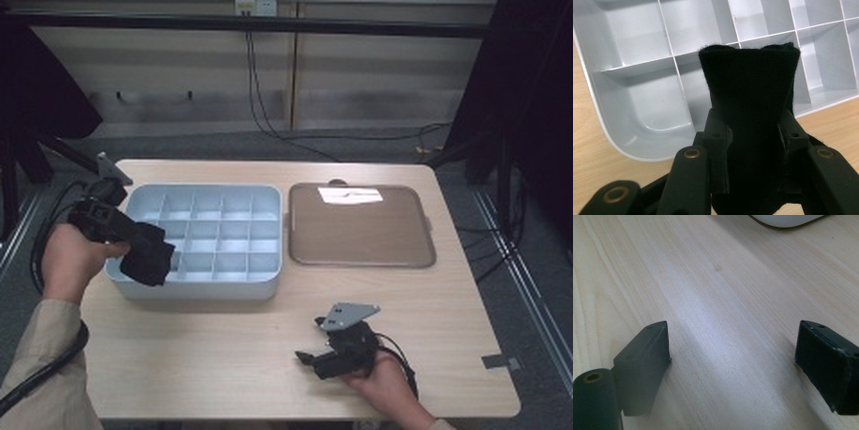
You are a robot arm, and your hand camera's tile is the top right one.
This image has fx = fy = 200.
- Distance from the tray at column 613, row 131 to the black cloth at column 749, row 89 (inches)? Format: JSON
- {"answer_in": 4.8}
- Estimate the real-world distance between the point at column 742, row 19 and the point at column 755, row 19. (Unit: inches) Format: JSON
- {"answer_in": 0.7}
- What is the distance between the point at column 779, row 145 and the point at column 634, row 38, measured point to point (inches)? Format: JSON
- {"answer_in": 7.8}
- When you look at this picture and think about how far things are from the camera, which would you say is nearer, the black cloth at column 749, row 89 or the tray at column 613, row 131? Format: JSON
- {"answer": "black cloth"}
- Depth-wise, which is further back, the point at column 816, row 97 or the point at column 779, row 145? Format: JSON
- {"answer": "point at column 816, row 97"}
- So which is further, the point at column 742, row 19 or the point at column 754, row 93? Format: JSON
- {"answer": "point at column 742, row 19"}
- depth from camera for the point at column 573, row 23
(Unit: inches) Format: JSON
- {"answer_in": 5.6}
- Can you tell if the point at column 634, row 38 is more than 20 inches away from the camera? Format: JSON
- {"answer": false}
